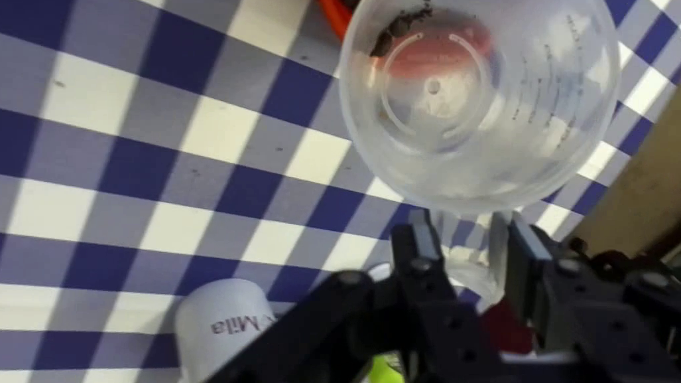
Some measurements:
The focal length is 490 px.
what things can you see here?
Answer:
a big clear plastic container, a white cup, part of something red-orange, a brown object, a tablecloth and a black gripper
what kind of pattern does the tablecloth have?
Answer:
it has a blue and white checkered pattern.
Determine the distance from point (599, 354) to point (664, 13). [cm] Tell me briefly.
Answer:
Estimated: 46.3 centimetres.
What is the depth value of point (599, 354)? [cm] Tell me briefly.
Answer:
It's 8.7 centimetres away.
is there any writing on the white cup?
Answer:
yes, there's dark lettering on its side.
Give the 3D distance separating point (613, 156) and the cup seen at (546, 123). [cm] Tell me briefly.
Answer:
They're about 41.5 centimetres apart.
Which is the more distant of point (676, 182) and point (102, 9)? Tell me briefly.
Answer:
Point (676, 182) sits farther back.
